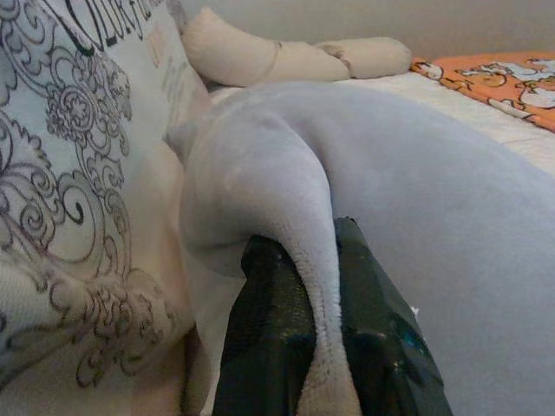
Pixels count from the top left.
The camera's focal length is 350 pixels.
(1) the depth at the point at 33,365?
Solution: 0.126 m
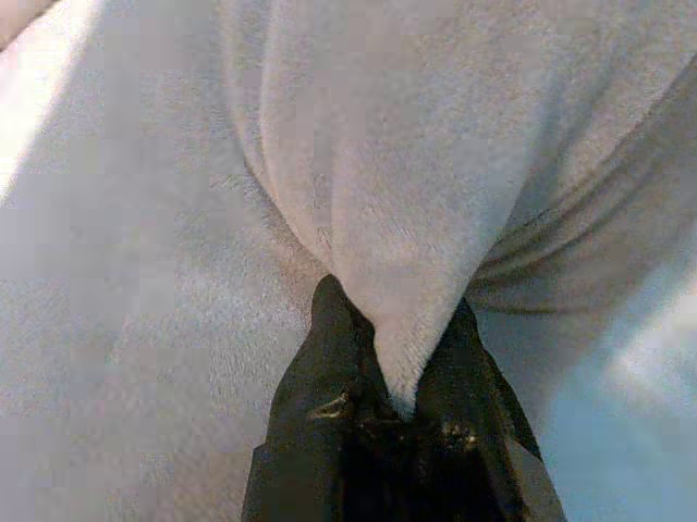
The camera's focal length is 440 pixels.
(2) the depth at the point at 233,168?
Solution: 0.102 m
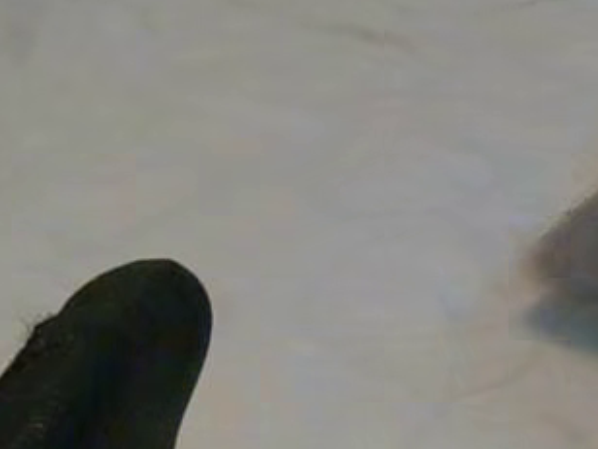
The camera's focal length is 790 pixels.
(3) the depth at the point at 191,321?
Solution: 0.101 m
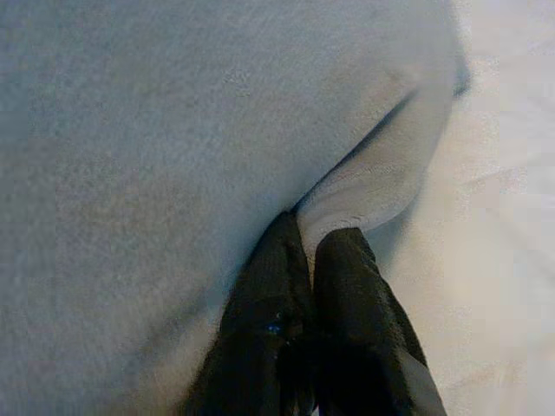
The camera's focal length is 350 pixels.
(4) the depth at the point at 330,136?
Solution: 0.091 m
